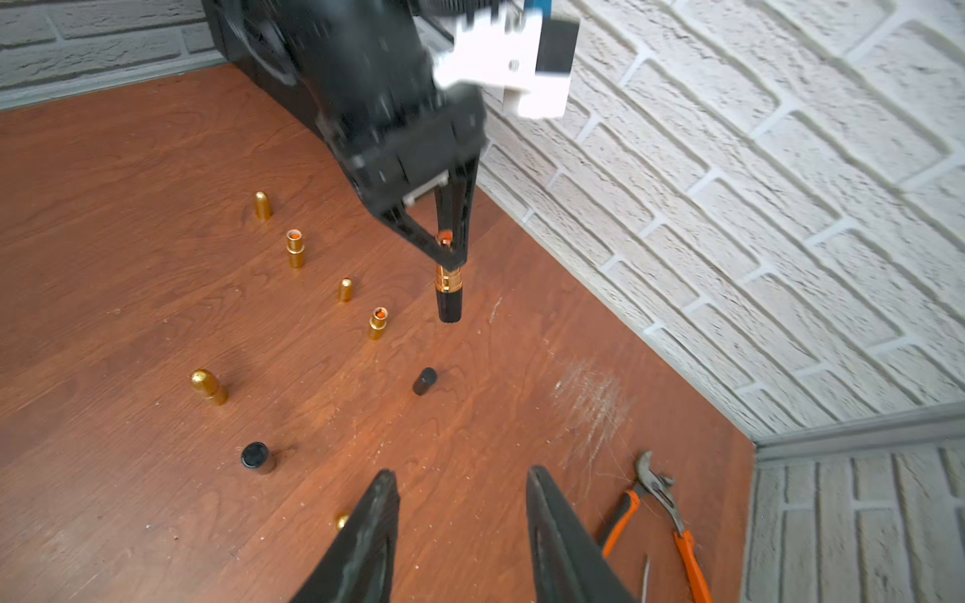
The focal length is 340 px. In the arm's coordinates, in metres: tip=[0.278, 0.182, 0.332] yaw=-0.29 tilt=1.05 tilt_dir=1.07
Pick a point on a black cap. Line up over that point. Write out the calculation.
Black cap: at (427, 378)
Going straight down, the gripper lands at: (360, 508)
Offset right in the image: about 0.051 m
Offset up in the image: about 0.125 m
Image right, in the arm's axes = (cos(yaw), sin(yaw)) = (cos(-0.29), sin(-0.29)) = (0.958, -0.286)
Image up, in the arm's axes = (-sin(yaw), cos(yaw)) = (0.286, 0.958)
Move = offset right * image right + offset up * image up = 0.051 * (0.958, -0.286) + 0.125 * (0.286, 0.958) = (0.085, 0.105) m
New position = tip + move = (0.278, 0.182) + (0.085, 0.105) = (0.363, 0.287) m
Length of the move = sqrt(0.085^2 + 0.105^2) = 0.135 m
Lined up before the move (within 0.02 m)? 0.135 >= 0.02, so no
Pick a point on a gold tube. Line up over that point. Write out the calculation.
Gold tube: at (206, 384)
Going straight down, the gripper lands at: (360, 508)
Offset right in the image: about -0.158 m
Offset up in the image: about 0.089 m
Image right, in the arm's axes = (cos(yaw), sin(yaw)) = (cos(-0.29), sin(-0.29)) = (0.958, -0.286)
Image up, in the arm's axes = (-sin(yaw), cos(yaw)) = (0.286, 0.958)
Move = offset right * image right + offset up * image up = -0.158 * (0.958, -0.286) + 0.089 * (0.286, 0.958) = (-0.126, 0.130) m
New position = tip + move = (0.278, 0.182) + (-0.126, 0.130) = (0.152, 0.312) m
Length of the move = sqrt((-0.126)^2 + 0.130^2) = 0.181 m
Lined up before the move (within 0.02 m)? 0.181 >= 0.02, so no
